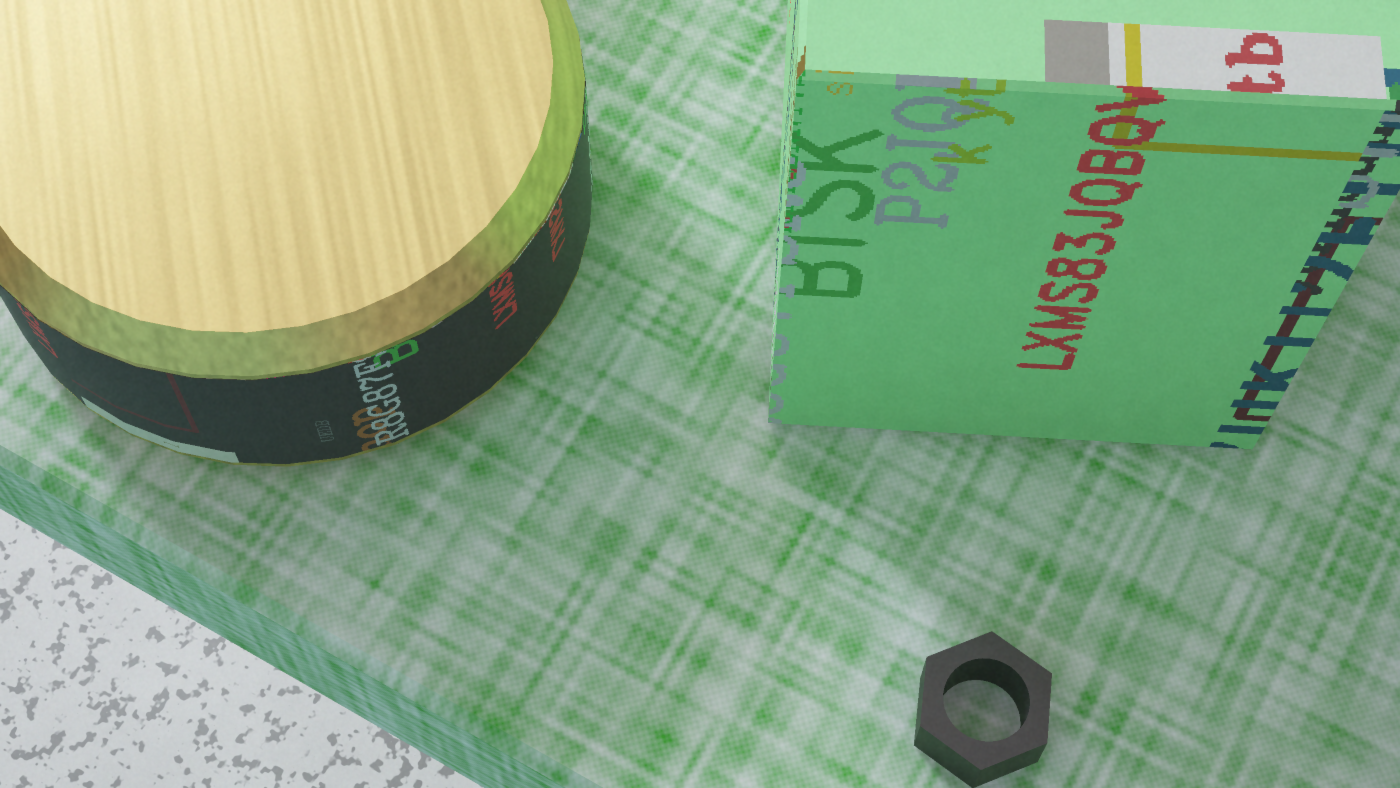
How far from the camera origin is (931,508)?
0.291 m

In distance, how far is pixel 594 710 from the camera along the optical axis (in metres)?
0.278

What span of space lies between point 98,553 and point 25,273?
0.185 ft

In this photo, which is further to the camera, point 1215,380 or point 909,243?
point 1215,380

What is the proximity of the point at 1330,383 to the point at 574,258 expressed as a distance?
0.353 ft

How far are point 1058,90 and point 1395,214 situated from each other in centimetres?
11.2

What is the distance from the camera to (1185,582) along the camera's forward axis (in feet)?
0.940

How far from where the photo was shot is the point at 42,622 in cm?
121.3

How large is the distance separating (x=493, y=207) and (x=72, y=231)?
2.08 inches

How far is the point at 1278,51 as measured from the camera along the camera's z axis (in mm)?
223

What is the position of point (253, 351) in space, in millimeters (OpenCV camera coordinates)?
(-55, -5, 264)

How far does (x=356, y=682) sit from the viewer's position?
0.950ft

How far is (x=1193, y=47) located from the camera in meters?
0.223

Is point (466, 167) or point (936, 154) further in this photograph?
point (466, 167)

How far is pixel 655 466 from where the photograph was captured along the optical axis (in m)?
0.294

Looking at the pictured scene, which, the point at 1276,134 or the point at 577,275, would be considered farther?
the point at 577,275

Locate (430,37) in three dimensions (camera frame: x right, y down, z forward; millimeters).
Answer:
(-36, -47, 283)
